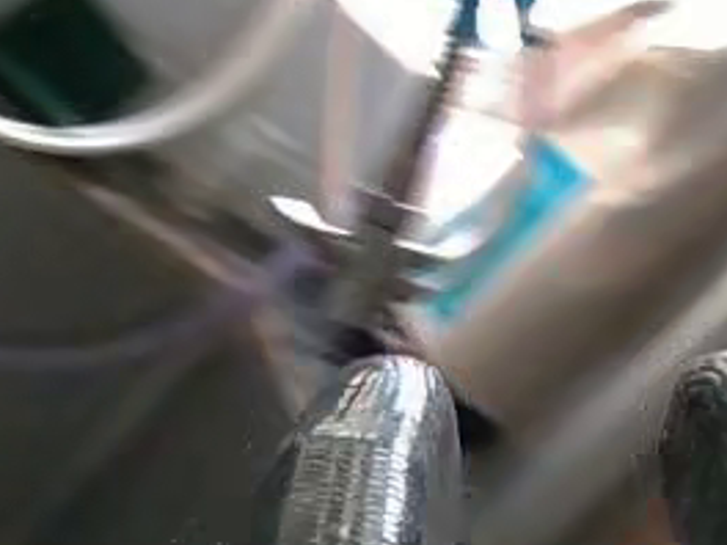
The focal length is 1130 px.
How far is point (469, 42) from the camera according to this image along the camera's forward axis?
38.8 centimetres

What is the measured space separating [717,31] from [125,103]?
284 mm

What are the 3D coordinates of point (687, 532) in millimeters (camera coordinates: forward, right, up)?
(96, 30, -24)

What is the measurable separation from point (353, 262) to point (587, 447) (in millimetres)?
123

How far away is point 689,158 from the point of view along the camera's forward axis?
50.6cm

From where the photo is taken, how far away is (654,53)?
1.680 feet

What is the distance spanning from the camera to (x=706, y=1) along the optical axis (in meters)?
0.550

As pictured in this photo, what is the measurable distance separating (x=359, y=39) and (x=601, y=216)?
0.537ft

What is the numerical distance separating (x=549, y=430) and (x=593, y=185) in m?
0.129

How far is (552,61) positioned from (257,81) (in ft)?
0.503

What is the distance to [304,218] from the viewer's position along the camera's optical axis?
0.427m

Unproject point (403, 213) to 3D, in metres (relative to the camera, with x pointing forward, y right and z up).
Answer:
(0.418, 0.016, 0.023)

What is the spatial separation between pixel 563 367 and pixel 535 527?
0.279 ft

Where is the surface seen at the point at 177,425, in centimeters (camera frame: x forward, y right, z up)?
(54.2, -8.9, -7.4)

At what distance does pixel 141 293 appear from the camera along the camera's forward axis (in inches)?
21.45

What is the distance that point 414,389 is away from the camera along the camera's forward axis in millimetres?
89

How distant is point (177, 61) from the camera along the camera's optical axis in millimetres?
542

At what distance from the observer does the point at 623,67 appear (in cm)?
52.8
